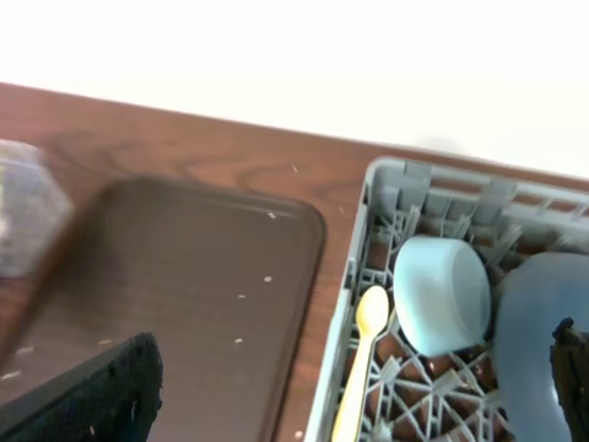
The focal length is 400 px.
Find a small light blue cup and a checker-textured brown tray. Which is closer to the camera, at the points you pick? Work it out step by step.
Small light blue cup: pixel (441, 280), depth ≈ 34.9 cm
Checker-textured brown tray: pixel (187, 265), depth ≈ 47.5 cm
Comparison: 34.9 < 47.5
Closer to the camera: small light blue cup
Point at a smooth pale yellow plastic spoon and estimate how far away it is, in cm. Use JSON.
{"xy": [372, 312], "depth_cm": 42.1}
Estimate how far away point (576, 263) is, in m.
0.345
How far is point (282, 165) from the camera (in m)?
0.563
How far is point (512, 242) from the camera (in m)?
0.472
